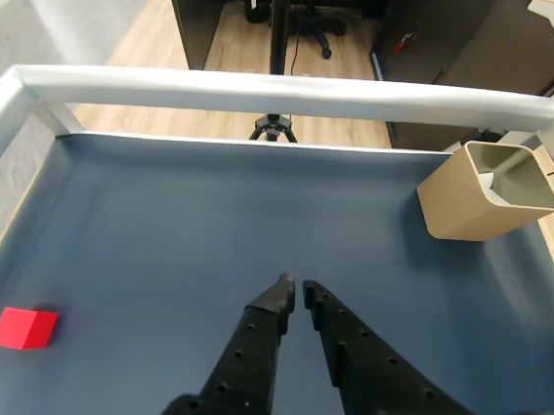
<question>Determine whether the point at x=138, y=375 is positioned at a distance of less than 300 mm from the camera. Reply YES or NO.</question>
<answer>YES</answer>
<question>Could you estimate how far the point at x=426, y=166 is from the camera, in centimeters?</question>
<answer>31.6</answer>
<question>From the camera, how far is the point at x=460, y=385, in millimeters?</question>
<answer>217</answer>
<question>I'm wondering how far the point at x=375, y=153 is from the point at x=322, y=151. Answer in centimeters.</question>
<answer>6.8</answer>
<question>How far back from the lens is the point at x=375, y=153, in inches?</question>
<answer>12.5</answer>
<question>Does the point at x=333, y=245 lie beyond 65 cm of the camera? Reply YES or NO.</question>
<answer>NO</answer>
